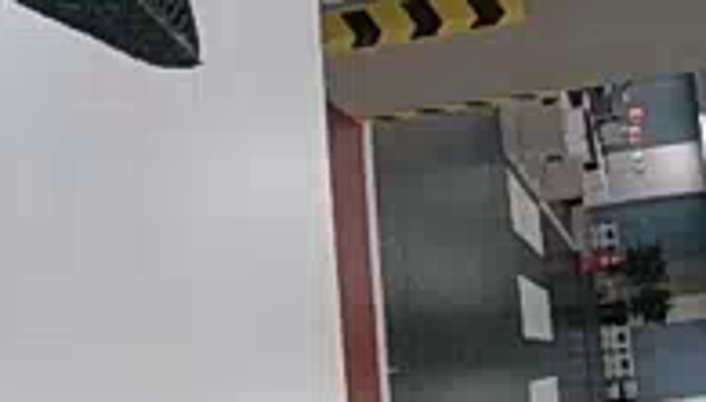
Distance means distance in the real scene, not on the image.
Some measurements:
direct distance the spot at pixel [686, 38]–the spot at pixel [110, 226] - 2.45 metres
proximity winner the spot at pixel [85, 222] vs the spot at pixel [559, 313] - the spot at pixel [85, 222]
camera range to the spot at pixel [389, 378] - 3.20 metres
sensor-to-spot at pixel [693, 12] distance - 2.30 metres
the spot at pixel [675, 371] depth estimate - 10.15 metres
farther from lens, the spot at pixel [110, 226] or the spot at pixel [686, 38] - the spot at pixel [686, 38]
